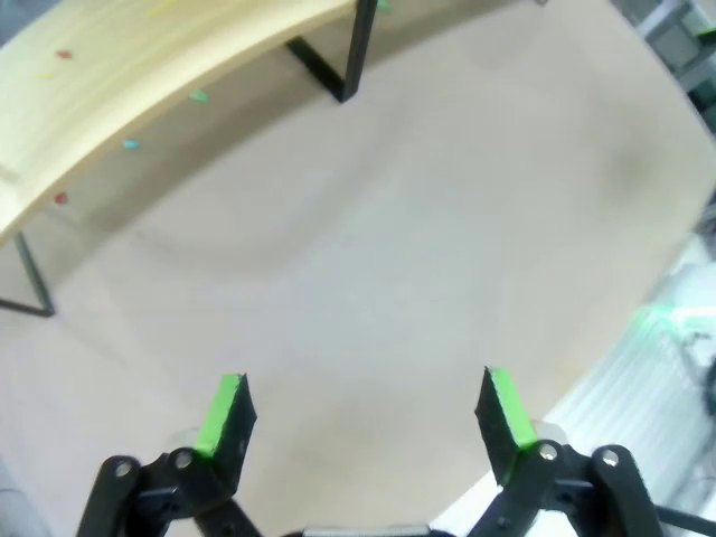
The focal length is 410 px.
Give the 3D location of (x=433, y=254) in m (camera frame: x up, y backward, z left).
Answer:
(0.021, -0.423, -0.079)

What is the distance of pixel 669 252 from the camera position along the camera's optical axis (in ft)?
1.574

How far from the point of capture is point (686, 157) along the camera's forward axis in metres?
0.521

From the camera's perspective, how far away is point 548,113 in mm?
477

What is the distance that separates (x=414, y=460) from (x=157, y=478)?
0.351m

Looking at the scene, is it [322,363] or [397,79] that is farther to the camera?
[397,79]

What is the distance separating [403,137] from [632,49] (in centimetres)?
53.2

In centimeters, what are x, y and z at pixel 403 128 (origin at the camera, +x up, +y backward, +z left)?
(16.6, -44.0, -5.1)

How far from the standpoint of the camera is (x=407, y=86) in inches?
17.72

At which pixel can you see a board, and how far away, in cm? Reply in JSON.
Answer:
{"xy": [135, 68], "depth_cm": 24.2}

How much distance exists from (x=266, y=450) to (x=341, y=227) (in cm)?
23.7

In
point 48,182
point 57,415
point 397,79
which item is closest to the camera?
point 48,182

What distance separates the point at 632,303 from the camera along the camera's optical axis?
45.5 centimetres

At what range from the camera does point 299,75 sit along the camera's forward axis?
435 millimetres

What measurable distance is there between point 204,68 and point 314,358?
276mm

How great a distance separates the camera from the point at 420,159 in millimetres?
437

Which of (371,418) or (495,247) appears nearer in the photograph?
(371,418)

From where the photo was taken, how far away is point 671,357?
604mm
